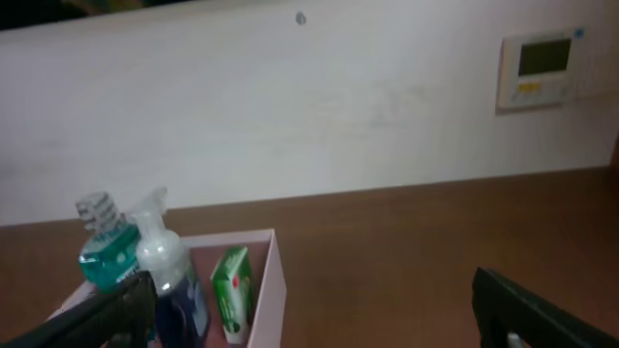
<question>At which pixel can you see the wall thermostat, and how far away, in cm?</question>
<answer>(x=539, y=67), 53.9 cm</answer>
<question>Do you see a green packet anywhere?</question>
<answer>Yes.</answer>
